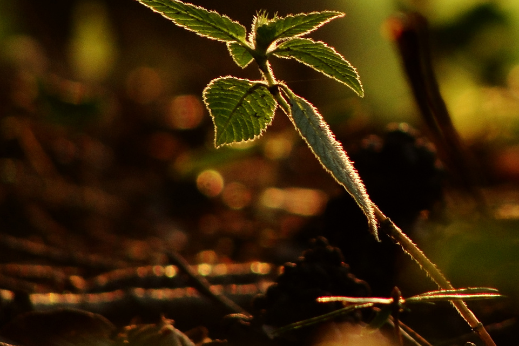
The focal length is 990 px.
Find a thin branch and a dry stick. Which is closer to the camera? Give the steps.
Thin branch: at (204, 284), depth ~ 24.8 cm
Dry stick: at (431, 97), depth ~ 28.3 cm
Compare the depths: 24.8 < 28.3
Answer: thin branch
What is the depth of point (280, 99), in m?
0.196
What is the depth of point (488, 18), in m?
0.529
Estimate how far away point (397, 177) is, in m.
0.271
